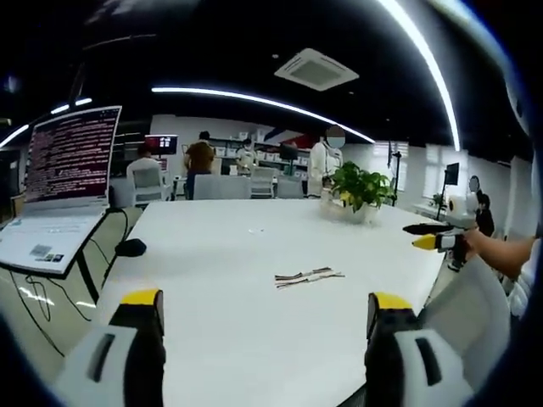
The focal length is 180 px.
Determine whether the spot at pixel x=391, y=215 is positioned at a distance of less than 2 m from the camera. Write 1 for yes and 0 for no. 1
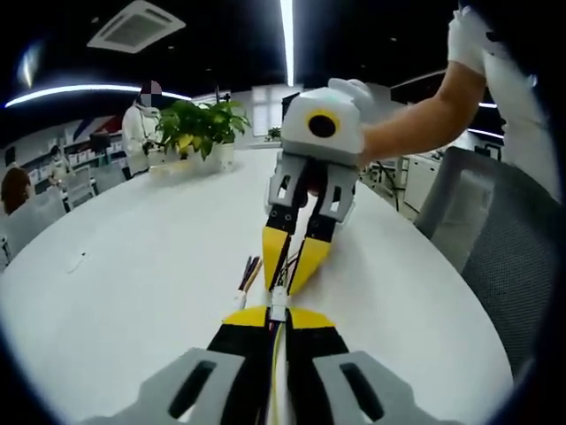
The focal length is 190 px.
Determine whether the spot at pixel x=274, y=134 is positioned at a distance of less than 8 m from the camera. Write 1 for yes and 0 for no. 1
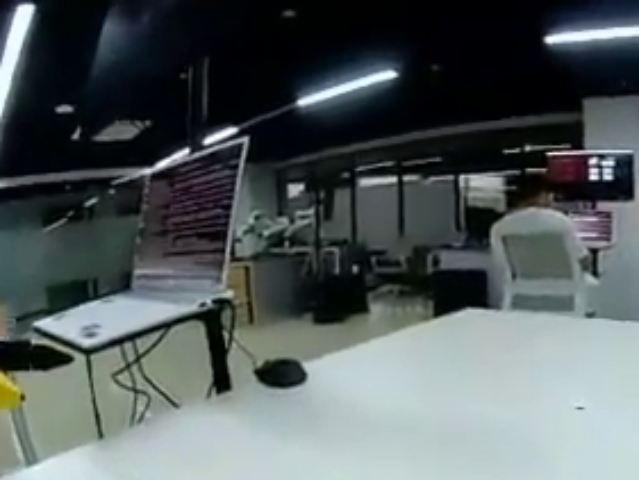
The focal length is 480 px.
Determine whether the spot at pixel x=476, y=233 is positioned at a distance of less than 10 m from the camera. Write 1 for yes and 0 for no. 1
